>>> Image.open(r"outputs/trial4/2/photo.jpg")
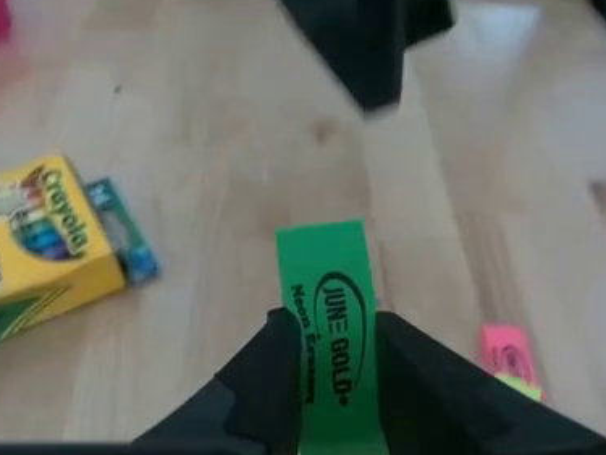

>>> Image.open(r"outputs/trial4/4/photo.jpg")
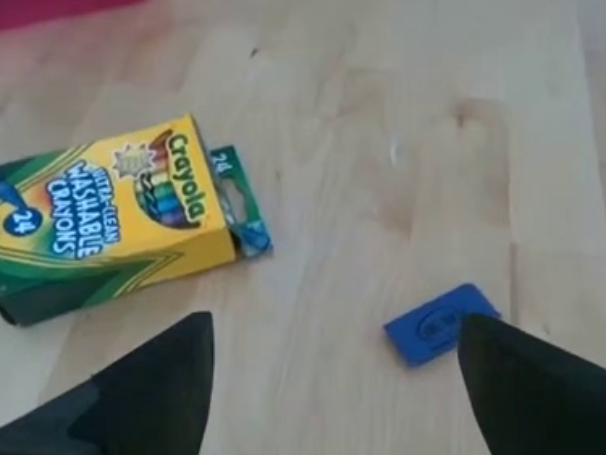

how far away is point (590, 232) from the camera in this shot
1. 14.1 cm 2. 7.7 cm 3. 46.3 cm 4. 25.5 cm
4
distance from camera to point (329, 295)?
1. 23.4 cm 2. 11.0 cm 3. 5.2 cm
1
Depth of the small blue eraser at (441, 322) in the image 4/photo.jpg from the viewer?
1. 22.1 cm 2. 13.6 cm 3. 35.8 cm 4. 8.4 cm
1
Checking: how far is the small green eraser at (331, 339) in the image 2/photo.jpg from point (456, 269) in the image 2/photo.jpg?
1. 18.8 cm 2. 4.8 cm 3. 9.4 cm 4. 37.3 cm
1
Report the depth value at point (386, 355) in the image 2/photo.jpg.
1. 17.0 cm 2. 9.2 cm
2
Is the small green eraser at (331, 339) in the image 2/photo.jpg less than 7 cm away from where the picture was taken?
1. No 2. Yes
1
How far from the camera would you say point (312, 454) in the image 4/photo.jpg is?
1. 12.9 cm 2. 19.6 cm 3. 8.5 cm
2
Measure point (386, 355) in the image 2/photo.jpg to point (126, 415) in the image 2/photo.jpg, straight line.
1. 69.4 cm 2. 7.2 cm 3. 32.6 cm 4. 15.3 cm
4
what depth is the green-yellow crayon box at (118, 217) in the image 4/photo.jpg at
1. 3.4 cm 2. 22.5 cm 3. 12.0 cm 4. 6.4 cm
2
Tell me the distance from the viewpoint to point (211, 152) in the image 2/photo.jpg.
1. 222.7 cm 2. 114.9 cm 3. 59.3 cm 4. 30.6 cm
4
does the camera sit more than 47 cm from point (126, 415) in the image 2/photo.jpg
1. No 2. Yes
1
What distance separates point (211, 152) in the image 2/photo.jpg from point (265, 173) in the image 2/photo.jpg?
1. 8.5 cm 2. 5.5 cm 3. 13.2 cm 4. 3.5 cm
4
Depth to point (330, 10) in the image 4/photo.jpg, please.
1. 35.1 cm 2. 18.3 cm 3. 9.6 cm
1
